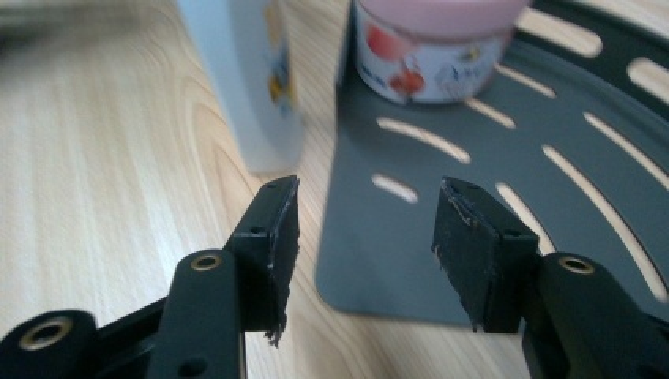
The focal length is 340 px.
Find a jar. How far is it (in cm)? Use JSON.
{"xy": [433, 43], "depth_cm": 16.8}
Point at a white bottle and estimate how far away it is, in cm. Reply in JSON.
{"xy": [235, 27], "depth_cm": 12.4}
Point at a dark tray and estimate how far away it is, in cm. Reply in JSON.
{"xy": [379, 275], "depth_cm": 15.8}
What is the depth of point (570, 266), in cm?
6.4
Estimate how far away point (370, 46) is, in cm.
19.2
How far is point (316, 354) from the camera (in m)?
0.143
